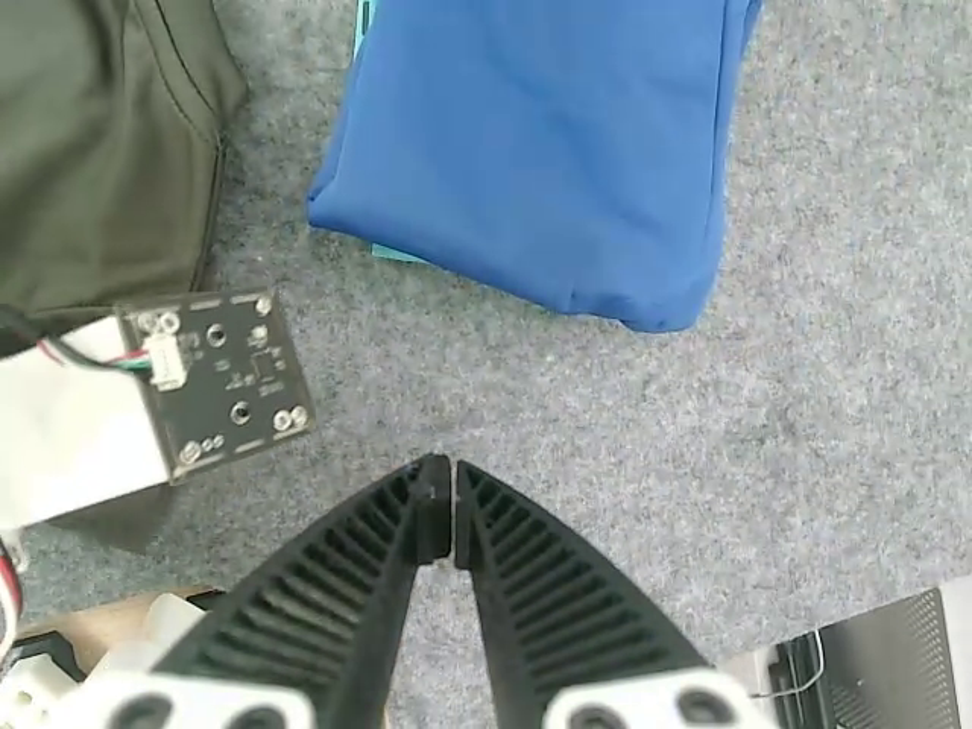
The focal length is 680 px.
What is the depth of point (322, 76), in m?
0.254
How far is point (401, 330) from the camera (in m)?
0.267
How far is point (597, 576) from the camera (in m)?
0.099
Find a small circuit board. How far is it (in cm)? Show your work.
Pixel: (228, 395)
Endpoints: (192, 294), (246, 454)
Apparent span = √((246 - 192)² + (454 - 294)²) = 169 px
Real span ≈ 4.1 cm
Depth = focal length · real span / apparent span = 680 · 4.1 / 169 = 16.5 cm
